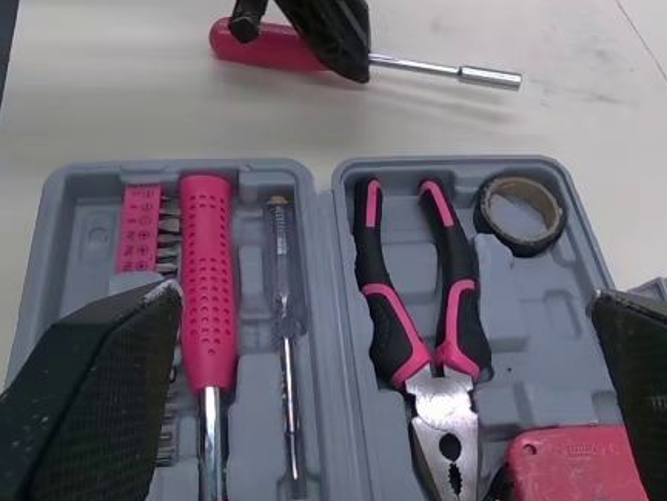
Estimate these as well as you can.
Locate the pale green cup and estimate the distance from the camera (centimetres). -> I can't see the pale green cup here.
Locate a slim screwdriver and estimate the distance from the camera (centimetres). -> 282,352, 23.9 centimeters
